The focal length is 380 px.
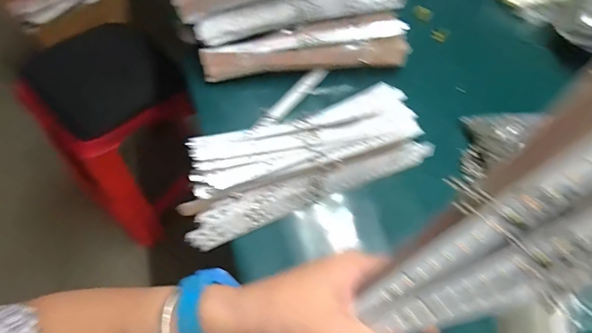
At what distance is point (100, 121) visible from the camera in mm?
824

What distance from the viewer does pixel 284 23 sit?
1.803 feet

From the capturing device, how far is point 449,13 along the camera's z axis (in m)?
0.621

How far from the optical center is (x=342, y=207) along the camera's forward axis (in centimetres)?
45.8

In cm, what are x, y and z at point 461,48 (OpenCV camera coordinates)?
(27.5, -19.6, 62.9)

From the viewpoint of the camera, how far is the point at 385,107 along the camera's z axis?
1.739 feet

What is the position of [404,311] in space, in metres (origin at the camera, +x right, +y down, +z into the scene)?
(0.065, 0.086, 0.224)

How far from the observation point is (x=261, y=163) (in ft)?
1.443

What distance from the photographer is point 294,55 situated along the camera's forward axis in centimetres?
54.8

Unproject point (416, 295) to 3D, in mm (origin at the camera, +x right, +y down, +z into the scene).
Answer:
(69, 74, 217)

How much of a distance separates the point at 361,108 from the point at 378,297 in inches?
13.29

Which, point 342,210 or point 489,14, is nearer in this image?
point 342,210

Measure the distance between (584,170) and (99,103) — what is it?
0.851m

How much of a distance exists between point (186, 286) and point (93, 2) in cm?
149.8

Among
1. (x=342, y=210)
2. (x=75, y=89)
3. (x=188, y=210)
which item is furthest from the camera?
(x=75, y=89)

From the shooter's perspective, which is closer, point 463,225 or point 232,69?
point 463,225

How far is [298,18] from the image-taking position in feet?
1.799

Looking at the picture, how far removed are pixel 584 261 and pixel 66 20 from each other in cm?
166.4

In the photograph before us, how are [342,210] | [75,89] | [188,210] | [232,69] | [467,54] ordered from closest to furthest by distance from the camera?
[188,210], [342,210], [232,69], [467,54], [75,89]

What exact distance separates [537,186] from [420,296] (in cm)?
8.7

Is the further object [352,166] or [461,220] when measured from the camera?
[352,166]

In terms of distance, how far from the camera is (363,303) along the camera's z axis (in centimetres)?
23.5

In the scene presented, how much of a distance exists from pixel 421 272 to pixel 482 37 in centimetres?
53.2
